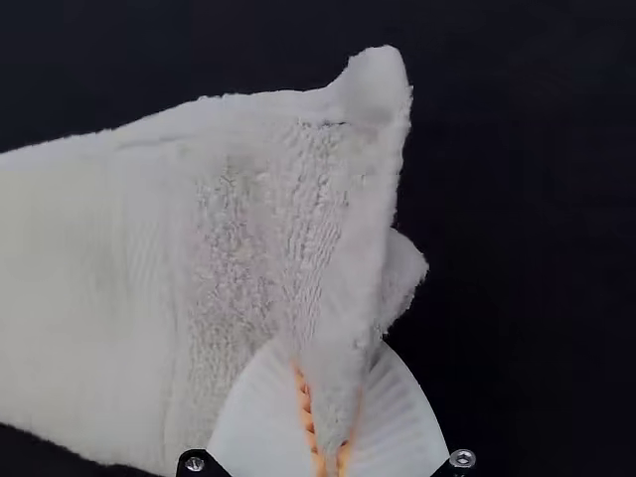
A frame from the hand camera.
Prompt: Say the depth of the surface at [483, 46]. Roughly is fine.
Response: 0.17 m

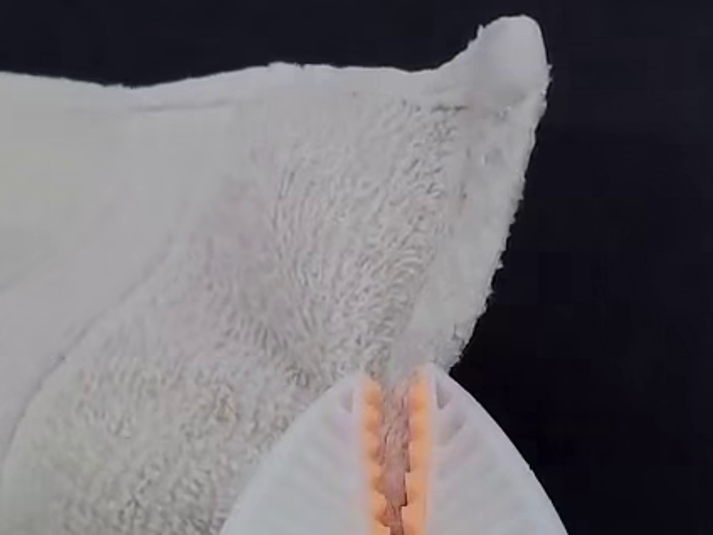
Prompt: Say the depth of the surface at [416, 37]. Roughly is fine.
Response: 0.23 m

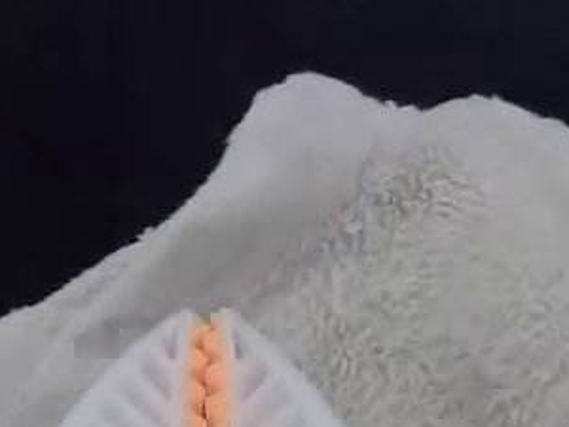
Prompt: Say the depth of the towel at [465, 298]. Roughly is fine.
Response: 0.19 m

